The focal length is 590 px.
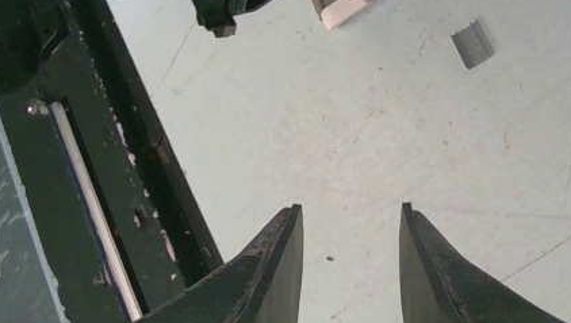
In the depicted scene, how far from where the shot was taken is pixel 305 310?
35.2 centimetres

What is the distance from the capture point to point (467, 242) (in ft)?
0.975

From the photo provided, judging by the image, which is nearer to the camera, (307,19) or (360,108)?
(360,108)

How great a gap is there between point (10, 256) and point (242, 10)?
345 millimetres

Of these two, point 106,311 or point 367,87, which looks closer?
point 367,87

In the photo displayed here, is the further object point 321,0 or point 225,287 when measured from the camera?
point 321,0

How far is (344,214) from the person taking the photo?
341mm

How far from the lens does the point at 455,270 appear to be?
9.8cm

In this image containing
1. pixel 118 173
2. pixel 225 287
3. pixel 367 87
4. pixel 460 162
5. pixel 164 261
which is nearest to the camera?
pixel 225 287

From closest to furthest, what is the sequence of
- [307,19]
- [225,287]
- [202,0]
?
[225,287] → [202,0] → [307,19]

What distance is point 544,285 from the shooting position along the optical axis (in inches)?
10.75

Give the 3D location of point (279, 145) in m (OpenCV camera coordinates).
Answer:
(-0.003, -0.010, 0.372)

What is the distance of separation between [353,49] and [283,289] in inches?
10.23

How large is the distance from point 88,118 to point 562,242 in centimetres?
36.3

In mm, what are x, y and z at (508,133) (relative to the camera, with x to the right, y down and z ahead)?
(114, -15, 289)

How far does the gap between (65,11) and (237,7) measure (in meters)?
0.278

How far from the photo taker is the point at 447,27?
0.313m

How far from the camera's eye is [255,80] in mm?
388

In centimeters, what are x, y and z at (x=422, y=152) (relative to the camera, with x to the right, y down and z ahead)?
(7.6, -0.5, 31.5)

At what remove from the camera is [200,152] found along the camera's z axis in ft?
1.348

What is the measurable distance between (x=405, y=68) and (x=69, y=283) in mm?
311

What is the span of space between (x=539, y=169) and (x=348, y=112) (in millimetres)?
116

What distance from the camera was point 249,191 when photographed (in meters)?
0.383
